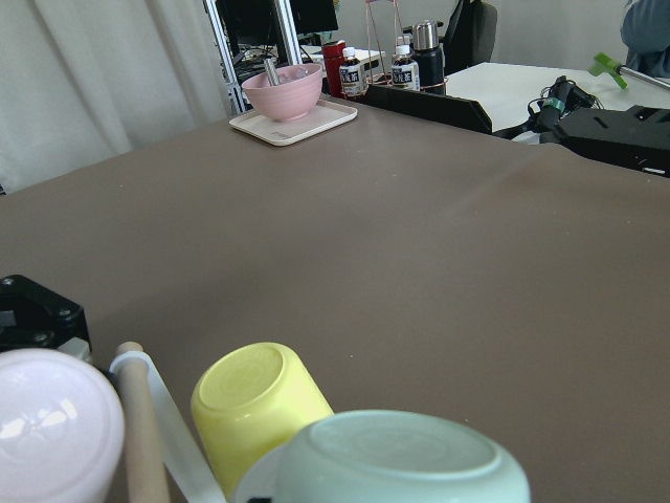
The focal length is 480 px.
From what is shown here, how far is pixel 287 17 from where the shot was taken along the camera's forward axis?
128.5 centimetres

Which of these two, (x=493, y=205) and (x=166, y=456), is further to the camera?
(x=493, y=205)

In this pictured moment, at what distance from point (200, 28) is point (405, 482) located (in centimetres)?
188.2

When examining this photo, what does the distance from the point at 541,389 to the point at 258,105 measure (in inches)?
37.13

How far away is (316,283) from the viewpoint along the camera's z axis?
57.6cm

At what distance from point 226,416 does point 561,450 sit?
0.25m

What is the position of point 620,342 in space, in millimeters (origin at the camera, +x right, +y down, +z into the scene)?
(242, 79, 412)

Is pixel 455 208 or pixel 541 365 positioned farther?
pixel 455 208

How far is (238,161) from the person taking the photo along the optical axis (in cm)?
99.8

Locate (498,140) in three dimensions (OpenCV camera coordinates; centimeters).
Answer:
(27.6, -18.5, 82.2)

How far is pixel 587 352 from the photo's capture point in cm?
40.9

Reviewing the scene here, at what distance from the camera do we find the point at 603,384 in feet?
1.25

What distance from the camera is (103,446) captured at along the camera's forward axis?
170 millimetres

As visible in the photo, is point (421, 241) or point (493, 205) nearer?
point (421, 241)

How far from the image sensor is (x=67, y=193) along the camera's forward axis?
104.5 centimetres

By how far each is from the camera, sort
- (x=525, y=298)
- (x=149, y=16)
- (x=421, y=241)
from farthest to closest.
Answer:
(x=149, y=16) > (x=421, y=241) > (x=525, y=298)

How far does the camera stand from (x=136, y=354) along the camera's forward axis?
0.786 feet

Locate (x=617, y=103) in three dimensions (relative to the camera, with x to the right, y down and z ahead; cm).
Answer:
(64.9, -33.9, 111.7)

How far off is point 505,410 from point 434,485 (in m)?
0.30

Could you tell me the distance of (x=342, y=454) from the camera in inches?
4.78

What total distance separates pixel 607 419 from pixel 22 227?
0.99 meters

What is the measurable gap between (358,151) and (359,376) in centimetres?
55.9

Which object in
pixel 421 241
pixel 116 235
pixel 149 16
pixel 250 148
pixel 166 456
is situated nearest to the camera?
pixel 166 456
